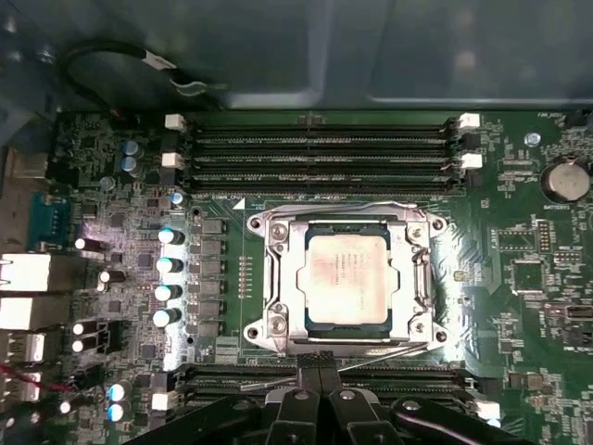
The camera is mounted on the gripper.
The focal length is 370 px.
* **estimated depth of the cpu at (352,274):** 18 cm
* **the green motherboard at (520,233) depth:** 19 cm
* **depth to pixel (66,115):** 20 cm
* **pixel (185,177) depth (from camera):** 18 cm
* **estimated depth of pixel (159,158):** 20 cm
